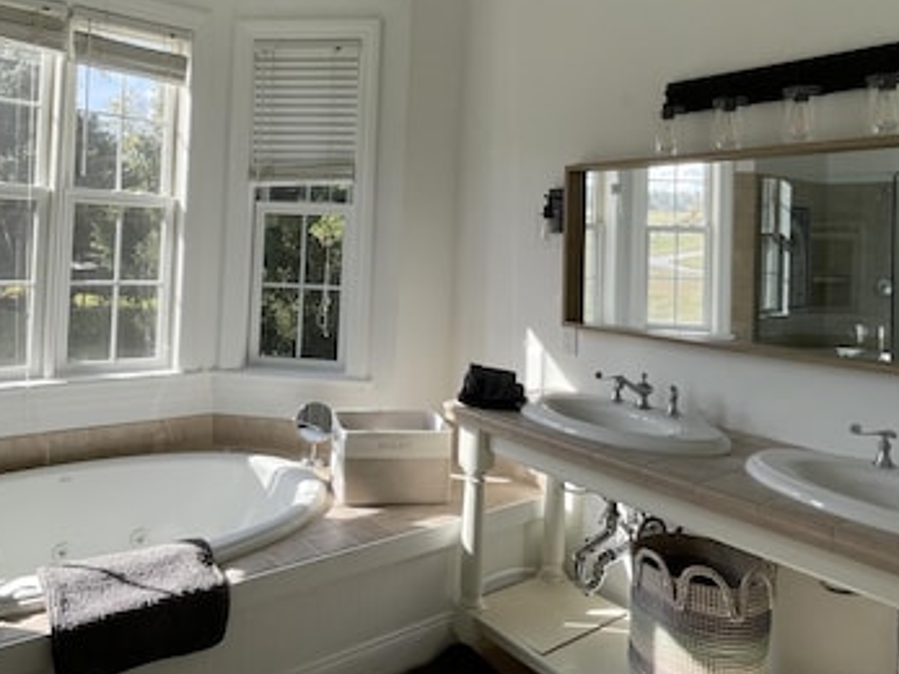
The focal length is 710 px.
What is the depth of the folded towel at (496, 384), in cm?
227.0
